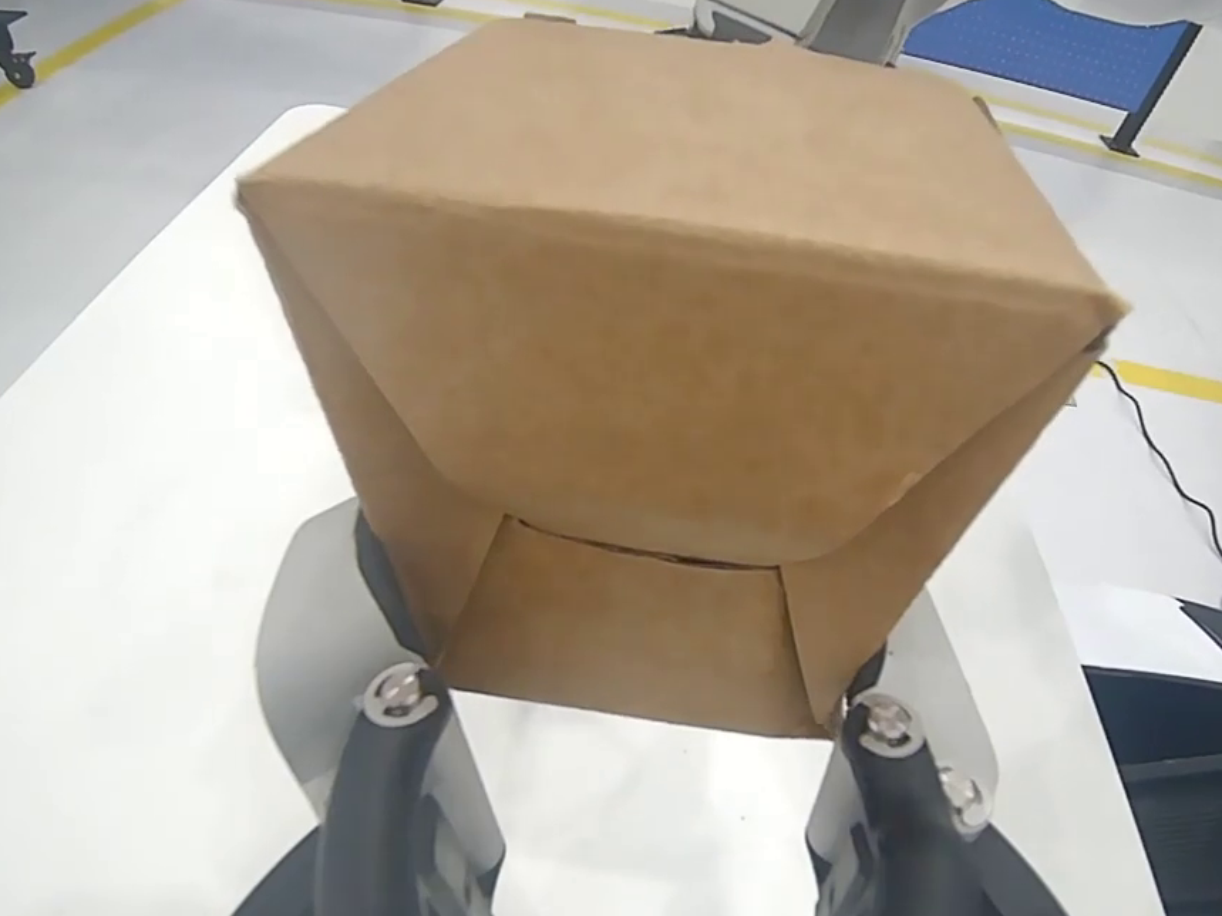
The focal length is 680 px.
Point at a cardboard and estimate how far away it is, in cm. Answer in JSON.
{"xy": [673, 346], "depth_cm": 6.3}
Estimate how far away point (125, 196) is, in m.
1.500
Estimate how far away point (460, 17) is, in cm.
250.2
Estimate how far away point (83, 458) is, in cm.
32.8
